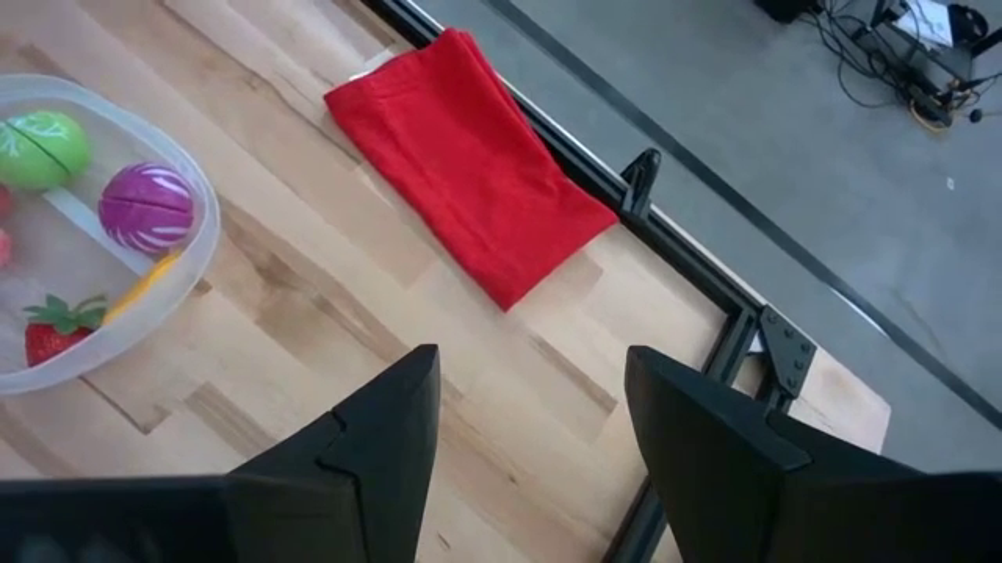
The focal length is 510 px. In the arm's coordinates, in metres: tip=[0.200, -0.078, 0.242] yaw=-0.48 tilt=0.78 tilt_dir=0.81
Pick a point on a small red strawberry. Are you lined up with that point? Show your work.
Small red strawberry: at (60, 326)
Spot straight below the gripper: (412, 447)
Gap right in the image: about -0.200 m
Gap up in the image: about 0.056 m
Image right, in the arm's axes = (cos(yaw), sin(yaw)) = (cos(-0.48), sin(-0.48)) = (0.887, -0.462)
Image up, in the arm's axes = (-sin(yaw), cos(yaw)) = (0.462, 0.887)
Move = gap right * image right + gap up * image up = -0.200 * (0.887, -0.462) + 0.056 * (0.462, 0.887) = (-0.152, 0.142) m
New position = tip + move = (0.200, -0.078) + (-0.152, 0.142) = (0.048, 0.064) m
Distance to move = sqrt((-0.152)^2 + 0.142^2) = 0.208 m
Lined up (within 0.02 m)? 0.208 >= 0.02, so no
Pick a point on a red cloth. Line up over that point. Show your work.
Red cloth: at (429, 118)
Spot straight below the gripper: (412, 447)
Gap right in the image: about -0.003 m
Gap up in the image: about 0.259 m
Image right, in the arm's axes = (cos(yaw), sin(yaw)) = (cos(-0.48), sin(-0.48)) = (0.887, -0.462)
Image up, in the arm's axes = (-sin(yaw), cos(yaw)) = (0.462, 0.887)
Move = gap right * image right + gap up * image up = -0.003 * (0.887, -0.462) + 0.259 * (0.462, 0.887) = (0.117, 0.231) m
New position = tip + move = (0.200, -0.078) + (0.117, 0.231) = (0.317, 0.153) m
Distance to move = sqrt(0.117^2 + 0.231^2) = 0.259 m
Lined up before the move (within 0.02 m)? 0.259 >= 0.02, so no
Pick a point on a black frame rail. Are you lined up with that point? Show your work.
Black frame rail: at (620, 190)
Spot straight below the gripper: (412, 447)
Gap right in the image: about 0.166 m
Gap up in the image: about 0.217 m
Image right, in the arm's axes = (cos(yaw), sin(yaw)) = (cos(-0.48), sin(-0.48)) = (0.887, -0.462)
Image up, in the arm's axes = (-sin(yaw), cos(yaw)) = (0.462, 0.887)
Move = gap right * image right + gap up * image up = 0.166 * (0.887, -0.462) + 0.217 * (0.462, 0.887) = (0.247, 0.116) m
New position = tip + move = (0.200, -0.078) + (0.247, 0.116) = (0.447, 0.038) m
Distance to move = sqrt(0.247^2 + 0.116^2) = 0.273 m
Lined up (within 0.02 m)? 0.273 >= 0.02, so no
